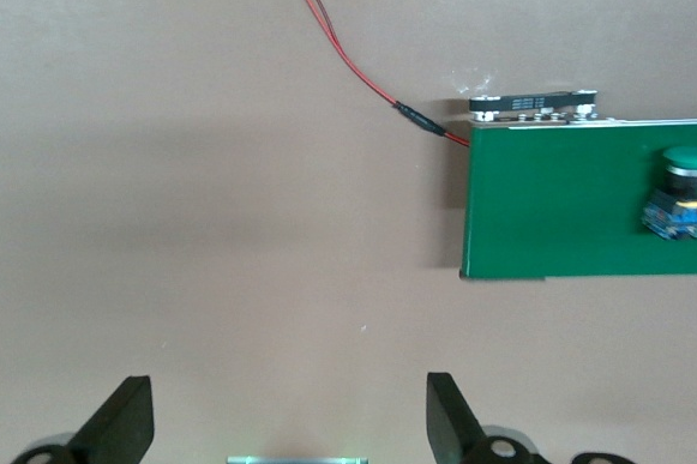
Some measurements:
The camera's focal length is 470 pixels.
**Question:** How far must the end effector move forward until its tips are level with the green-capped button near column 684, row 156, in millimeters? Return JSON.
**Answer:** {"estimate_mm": 244}

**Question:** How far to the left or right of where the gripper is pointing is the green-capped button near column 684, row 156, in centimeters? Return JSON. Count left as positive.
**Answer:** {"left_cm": -32.4}

